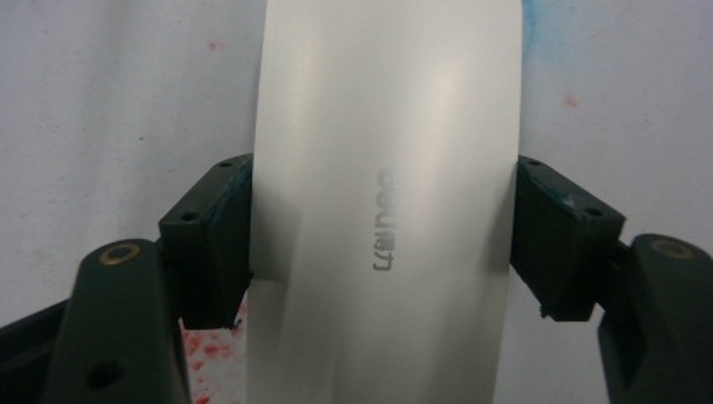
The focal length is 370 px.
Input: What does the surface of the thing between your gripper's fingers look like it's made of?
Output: Smooth metal or shiny plastic
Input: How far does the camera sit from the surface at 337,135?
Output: 9.2 centimeters.
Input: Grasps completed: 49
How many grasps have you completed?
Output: I have completed 49 grasps.
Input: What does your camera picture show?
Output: It shows a shiny silvery-grey object between two dark gripper fingers, above a pale surface with coloured marks.
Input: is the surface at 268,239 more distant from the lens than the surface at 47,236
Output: No.
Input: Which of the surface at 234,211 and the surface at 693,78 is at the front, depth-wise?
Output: The surface at 234,211.
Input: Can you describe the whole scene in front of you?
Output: My two dark gripper fingers are on either side of a smooth, silvery-grey object with small grey lettering on it. Beneath it is a pale surface with red specks and a faint blue smudge.
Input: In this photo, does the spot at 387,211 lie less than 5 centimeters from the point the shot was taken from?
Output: No.
